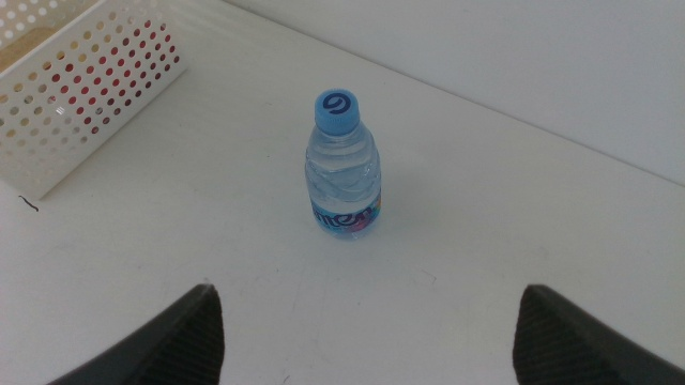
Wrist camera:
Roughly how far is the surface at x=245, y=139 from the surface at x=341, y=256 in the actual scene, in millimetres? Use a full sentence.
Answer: distance from the surface at x=245, y=139 to the surface at x=341, y=256 is roughly 173 millimetres
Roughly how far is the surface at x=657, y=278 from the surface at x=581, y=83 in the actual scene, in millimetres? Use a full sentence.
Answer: distance from the surface at x=657, y=278 to the surface at x=581, y=83 is roughly 185 millimetres
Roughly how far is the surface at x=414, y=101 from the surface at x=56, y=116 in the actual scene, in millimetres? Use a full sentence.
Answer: distance from the surface at x=414, y=101 to the surface at x=56, y=116 is roughly 362 millimetres
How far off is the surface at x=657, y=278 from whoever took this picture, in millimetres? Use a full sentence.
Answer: The surface at x=657, y=278 lies at roughly 424 millimetres from the camera.
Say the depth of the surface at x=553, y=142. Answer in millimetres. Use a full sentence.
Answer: The surface at x=553, y=142 is at a depth of 503 millimetres.
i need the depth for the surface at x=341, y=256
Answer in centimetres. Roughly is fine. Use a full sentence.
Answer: The range from the camera to the surface at x=341, y=256 is 45 centimetres.
